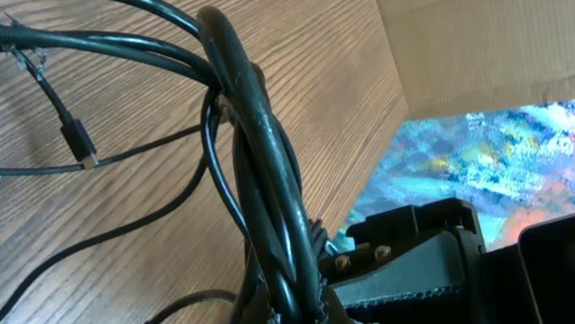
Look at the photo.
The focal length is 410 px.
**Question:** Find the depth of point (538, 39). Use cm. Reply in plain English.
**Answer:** Point (538, 39) sits about 61.6 cm away.

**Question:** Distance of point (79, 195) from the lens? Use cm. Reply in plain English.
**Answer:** It's roughly 29.2 cm from the lens.

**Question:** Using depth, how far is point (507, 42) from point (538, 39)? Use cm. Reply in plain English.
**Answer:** 4.5 cm

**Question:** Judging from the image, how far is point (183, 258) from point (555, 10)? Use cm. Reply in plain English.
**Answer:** Looks like 62.4 cm.

